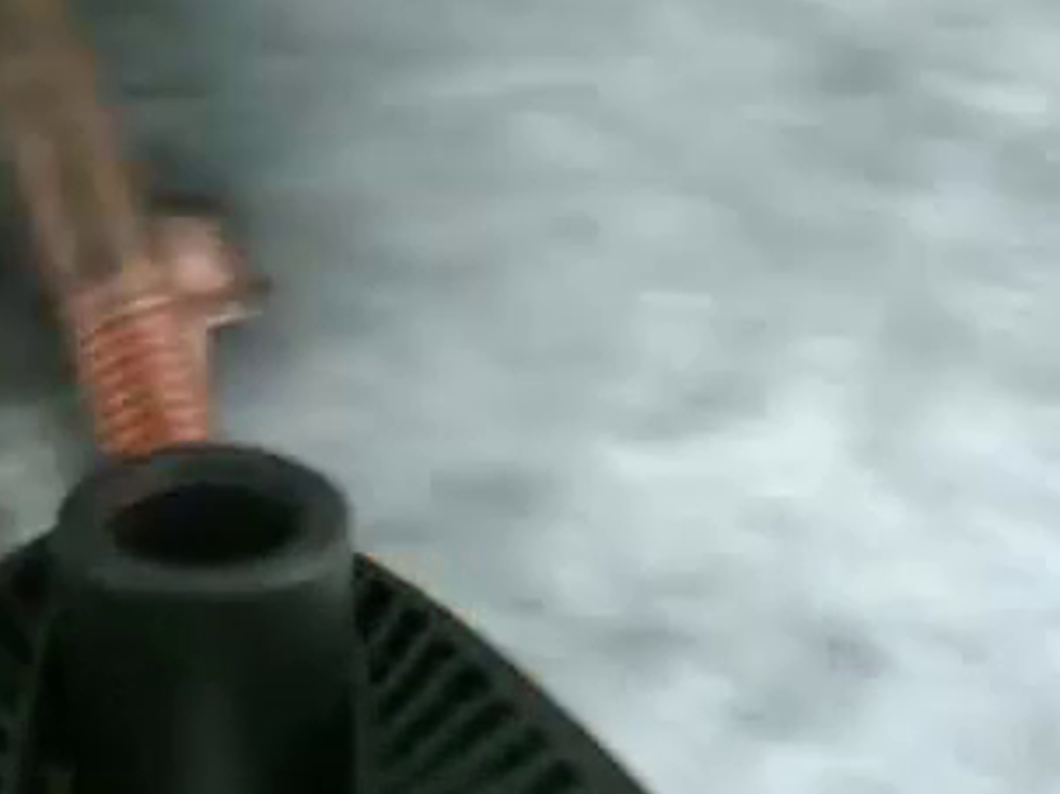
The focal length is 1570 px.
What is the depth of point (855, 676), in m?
0.149
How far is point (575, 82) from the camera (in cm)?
14.5
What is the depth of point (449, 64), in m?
0.145
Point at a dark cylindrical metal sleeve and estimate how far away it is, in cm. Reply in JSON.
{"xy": [159, 673], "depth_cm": 10.1}
